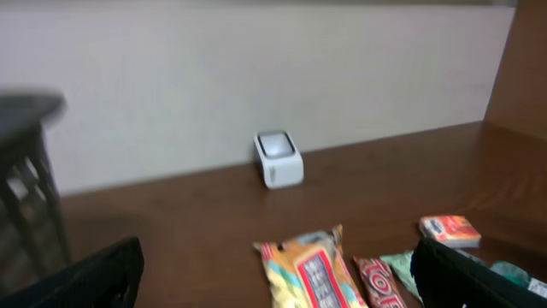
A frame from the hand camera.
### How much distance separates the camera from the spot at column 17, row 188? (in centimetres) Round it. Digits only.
18

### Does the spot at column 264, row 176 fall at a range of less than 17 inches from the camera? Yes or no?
No.

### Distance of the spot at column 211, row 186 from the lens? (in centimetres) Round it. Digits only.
61

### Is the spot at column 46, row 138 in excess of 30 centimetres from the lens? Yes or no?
Yes.

